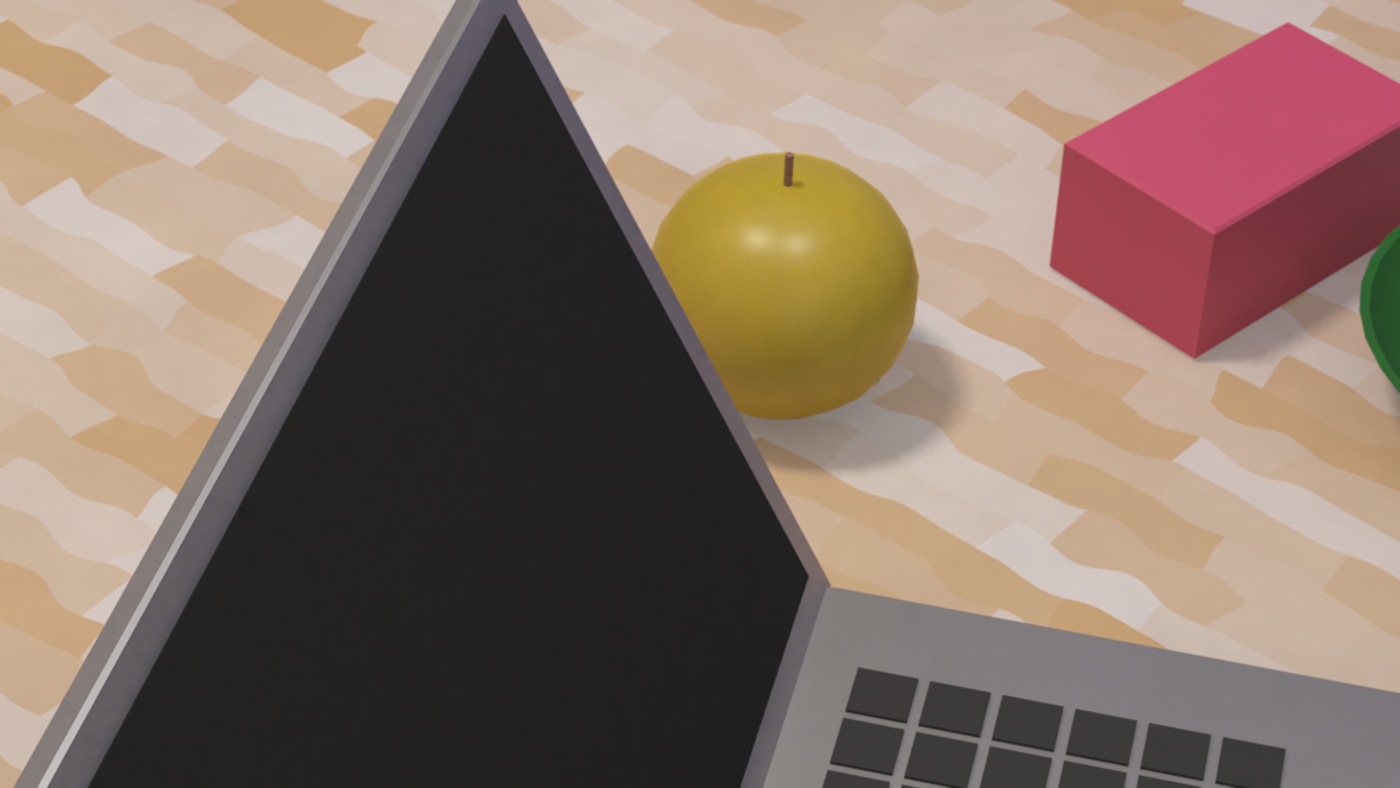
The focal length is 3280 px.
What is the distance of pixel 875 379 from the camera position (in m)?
0.927

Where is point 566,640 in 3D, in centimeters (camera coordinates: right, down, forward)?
(-3.0, 5.6, 74.4)

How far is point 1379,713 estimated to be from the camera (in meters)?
0.845

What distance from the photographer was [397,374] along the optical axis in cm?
70.1

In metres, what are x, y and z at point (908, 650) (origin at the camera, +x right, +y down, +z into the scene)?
(0.055, 0.067, 0.858)

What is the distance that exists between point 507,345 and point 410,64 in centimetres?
35.4

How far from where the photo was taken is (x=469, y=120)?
29.57 inches

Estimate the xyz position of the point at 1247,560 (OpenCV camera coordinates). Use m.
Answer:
(0.151, 0.046, 0.906)

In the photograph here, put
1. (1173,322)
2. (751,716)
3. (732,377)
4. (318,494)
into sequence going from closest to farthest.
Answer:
(318,494)
(751,716)
(732,377)
(1173,322)

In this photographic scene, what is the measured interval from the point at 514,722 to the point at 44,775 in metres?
0.161

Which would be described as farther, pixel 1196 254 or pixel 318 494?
pixel 1196 254

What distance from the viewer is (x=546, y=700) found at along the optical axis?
2.396 ft

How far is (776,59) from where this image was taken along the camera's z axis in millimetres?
1090

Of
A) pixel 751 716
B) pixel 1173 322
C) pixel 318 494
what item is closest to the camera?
pixel 318 494

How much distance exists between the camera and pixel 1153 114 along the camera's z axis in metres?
0.987

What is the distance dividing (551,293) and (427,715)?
12.6 cm

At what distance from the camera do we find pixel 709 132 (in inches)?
41.61

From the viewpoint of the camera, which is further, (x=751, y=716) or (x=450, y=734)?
(x=751, y=716)

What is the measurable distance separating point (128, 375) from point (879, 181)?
24.7cm

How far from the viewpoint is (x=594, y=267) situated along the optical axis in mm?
792

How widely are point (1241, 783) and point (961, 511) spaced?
132mm

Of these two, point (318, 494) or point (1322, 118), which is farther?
point (1322, 118)

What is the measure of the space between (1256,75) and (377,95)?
0.283 meters
